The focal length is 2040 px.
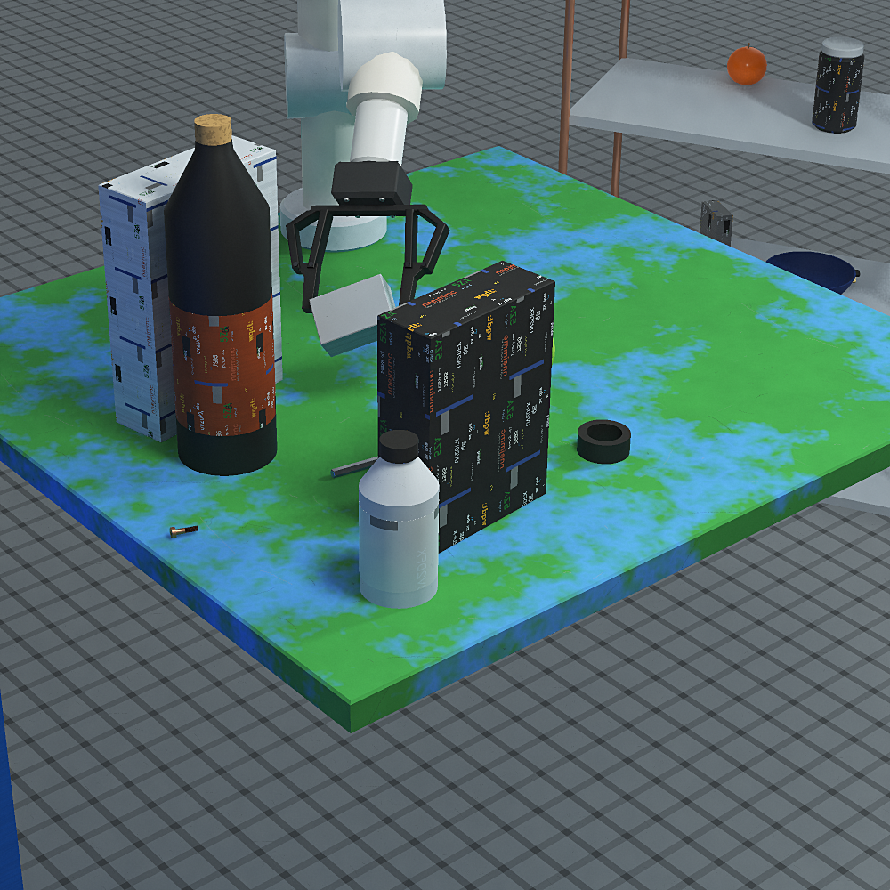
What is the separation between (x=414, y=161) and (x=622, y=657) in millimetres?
2070

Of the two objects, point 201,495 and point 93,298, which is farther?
point 93,298

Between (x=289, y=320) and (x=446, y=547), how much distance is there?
1.482 feet

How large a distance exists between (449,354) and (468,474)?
4.79 inches

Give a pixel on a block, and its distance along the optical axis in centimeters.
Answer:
[351,314], 182.5 centimeters

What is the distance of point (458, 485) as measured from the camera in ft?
5.45

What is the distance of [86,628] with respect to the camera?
3.21m

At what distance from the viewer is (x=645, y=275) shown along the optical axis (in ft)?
7.07

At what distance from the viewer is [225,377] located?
173.3 centimetres

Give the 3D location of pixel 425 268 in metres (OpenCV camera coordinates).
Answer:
(-0.017, -0.159, 1.832)

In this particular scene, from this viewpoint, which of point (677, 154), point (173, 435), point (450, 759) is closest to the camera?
point (173, 435)

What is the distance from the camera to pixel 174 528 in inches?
66.44

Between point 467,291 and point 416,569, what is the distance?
0.752 feet

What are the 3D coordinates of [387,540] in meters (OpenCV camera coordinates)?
(-0.044, 0.074, 1.576)

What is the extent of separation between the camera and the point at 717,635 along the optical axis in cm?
321.3

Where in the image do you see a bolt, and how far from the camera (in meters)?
(182, 530), 1.690 meters

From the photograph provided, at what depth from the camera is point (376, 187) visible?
1.85 metres

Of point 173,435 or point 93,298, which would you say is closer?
point 173,435

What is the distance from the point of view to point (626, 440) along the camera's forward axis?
71.14 inches
